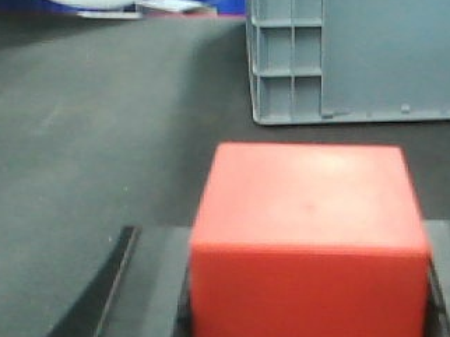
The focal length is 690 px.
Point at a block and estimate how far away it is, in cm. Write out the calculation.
Pixel: (309, 248)
Endpoints: (192, 285), (427, 291)
Apparent size = sqrt((427 - 192)^2 + (291 - 285)^2) = 235 px
Real size ≈ 3.2 cm
Depth = focal length * real size / apparent size = 690 * 3.2 / 235 = 9.4 cm
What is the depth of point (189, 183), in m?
0.74
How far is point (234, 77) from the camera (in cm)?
106.6
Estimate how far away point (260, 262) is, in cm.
9.2
